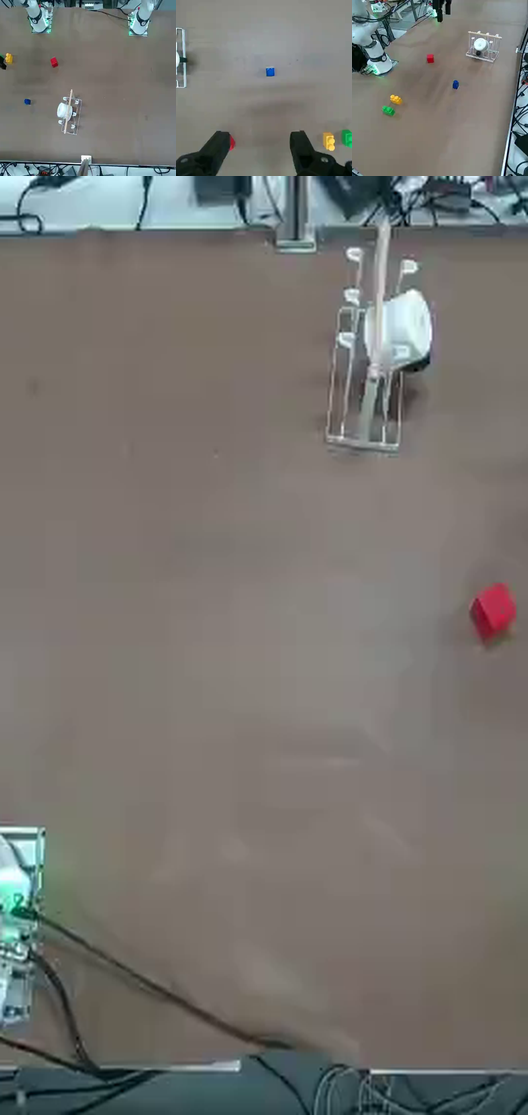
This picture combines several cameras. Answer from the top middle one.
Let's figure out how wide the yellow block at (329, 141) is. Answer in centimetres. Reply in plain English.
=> Roughly 5.5 centimeters.
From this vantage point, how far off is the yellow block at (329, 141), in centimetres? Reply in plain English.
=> Approximately 59.5 centimeters.
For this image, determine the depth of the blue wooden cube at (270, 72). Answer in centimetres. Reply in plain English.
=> Its depth is about 53.2 centimeters.
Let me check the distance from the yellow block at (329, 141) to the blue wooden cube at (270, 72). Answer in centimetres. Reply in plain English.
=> About 38.5 centimeters, straight-line.
